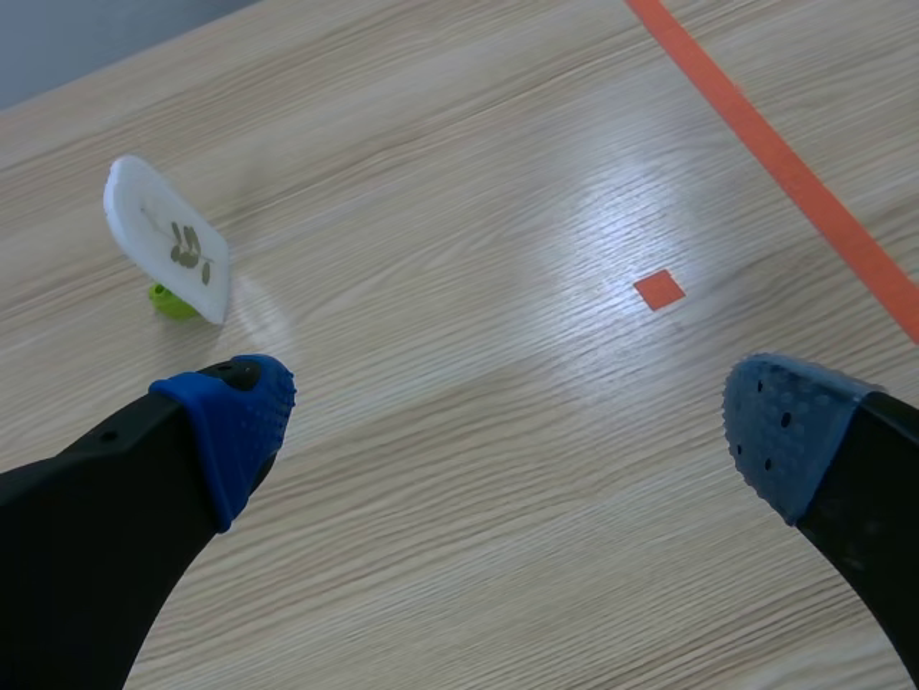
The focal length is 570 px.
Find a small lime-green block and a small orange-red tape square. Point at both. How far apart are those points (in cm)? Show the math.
Small lime-green block: pixel (161, 302), depth ≈ 35.1 cm
Small orange-red tape square: pixel (658, 288), depth ≈ 30.8 cm
Gap across the image ≈ 29.5 cm
Depth gap = 35.1 - 30.8 = 4.3 cm
Distance = √(gap across the image² + depth gap²) = √(29.5² + 4.3²) = 29.8 cm
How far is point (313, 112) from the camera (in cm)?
40.6
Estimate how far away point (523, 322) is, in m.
0.316
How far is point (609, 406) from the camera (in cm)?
28.9
